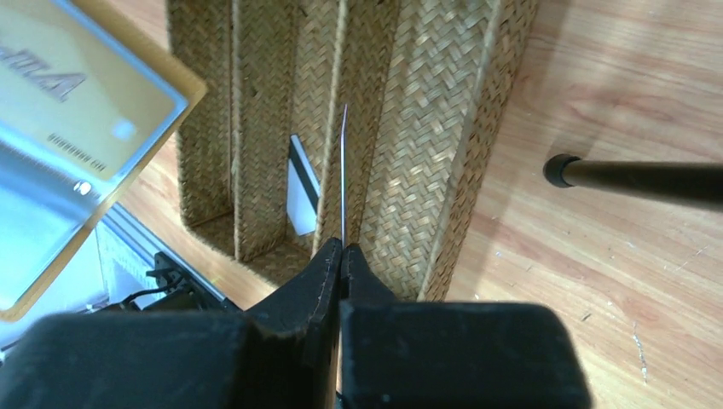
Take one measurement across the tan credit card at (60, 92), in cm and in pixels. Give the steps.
True size: about 5.5 cm
Edge pixels: (25, 136), (103, 42)
Size in pixels = sqrt((103 - 25)^2 + (136 - 42)^2) = 122 px
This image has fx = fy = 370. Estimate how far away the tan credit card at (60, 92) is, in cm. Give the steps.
Depth = focal length * true size / size in pixels = 370 * 5.5 / 122 = 16.7 cm
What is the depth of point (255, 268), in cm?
32.3
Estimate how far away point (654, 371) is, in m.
0.219
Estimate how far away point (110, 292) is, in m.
0.744
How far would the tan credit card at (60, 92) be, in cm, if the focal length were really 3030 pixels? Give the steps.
Depth = focal length * true size / size in pixels = 3030 * 5.5 / 122 = 136.6 cm
